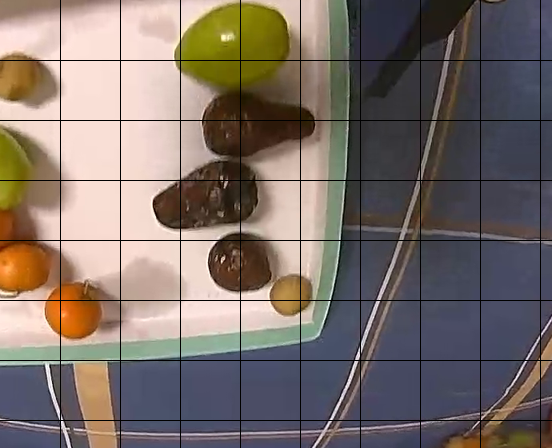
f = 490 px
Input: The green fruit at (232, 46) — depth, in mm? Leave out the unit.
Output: 201
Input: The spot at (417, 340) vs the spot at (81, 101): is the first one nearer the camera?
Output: no
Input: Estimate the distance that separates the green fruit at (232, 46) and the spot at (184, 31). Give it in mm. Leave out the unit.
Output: 35
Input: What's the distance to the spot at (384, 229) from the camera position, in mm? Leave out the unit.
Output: 314
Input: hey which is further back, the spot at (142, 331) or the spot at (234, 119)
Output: spot at (142, 331)
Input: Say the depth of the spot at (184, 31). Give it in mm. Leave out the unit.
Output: 221
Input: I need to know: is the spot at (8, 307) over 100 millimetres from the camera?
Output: yes
